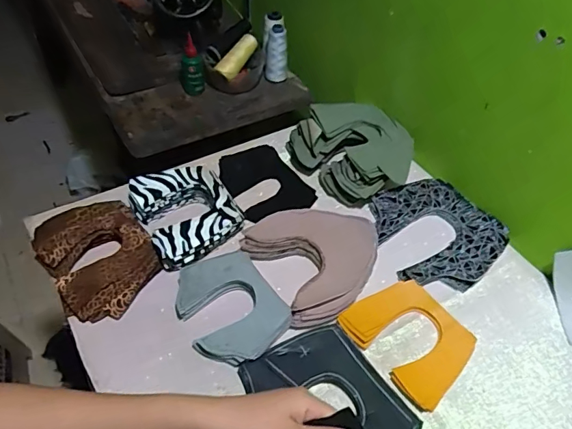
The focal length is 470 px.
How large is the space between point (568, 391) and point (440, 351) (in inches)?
6.08

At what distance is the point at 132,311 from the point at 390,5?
2.099 feet

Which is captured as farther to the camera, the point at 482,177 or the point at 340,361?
the point at 482,177

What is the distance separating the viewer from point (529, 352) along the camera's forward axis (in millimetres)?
601

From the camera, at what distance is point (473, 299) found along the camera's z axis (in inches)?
25.42

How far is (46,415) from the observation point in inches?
13.55

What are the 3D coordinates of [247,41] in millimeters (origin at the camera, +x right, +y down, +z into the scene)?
(-77, -348, 941)

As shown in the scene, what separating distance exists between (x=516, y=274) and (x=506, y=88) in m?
0.262

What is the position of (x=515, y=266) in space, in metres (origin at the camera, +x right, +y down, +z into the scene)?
(0.335, 0.075, 0.682)

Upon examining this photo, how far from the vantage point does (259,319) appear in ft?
1.931

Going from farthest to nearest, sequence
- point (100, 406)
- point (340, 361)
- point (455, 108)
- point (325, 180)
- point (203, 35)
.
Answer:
point (203, 35), point (325, 180), point (455, 108), point (340, 361), point (100, 406)

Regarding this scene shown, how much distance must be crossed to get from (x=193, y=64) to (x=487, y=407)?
742 mm

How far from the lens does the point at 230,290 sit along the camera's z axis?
629mm

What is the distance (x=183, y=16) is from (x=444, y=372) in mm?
798

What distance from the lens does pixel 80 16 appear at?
1101 mm

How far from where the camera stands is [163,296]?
632mm

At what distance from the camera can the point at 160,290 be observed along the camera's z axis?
2.086ft

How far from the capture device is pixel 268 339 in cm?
57.2

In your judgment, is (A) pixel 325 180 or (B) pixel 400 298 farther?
(A) pixel 325 180

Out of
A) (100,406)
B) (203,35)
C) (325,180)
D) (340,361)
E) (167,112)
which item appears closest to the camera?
(100,406)

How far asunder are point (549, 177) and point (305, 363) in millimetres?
458

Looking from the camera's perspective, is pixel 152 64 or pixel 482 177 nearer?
pixel 482 177

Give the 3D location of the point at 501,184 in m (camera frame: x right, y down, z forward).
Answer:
(0.334, -0.047, 0.723)
